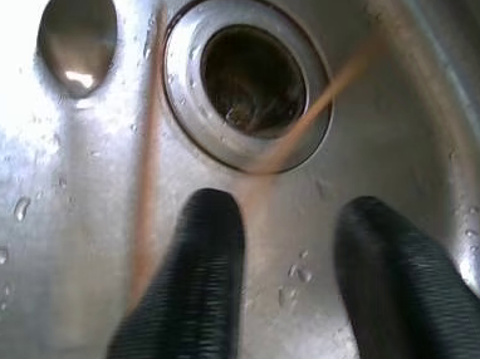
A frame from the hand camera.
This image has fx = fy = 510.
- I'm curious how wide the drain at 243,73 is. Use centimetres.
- ~7.9 cm
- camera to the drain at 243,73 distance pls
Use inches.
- ~10.5 in
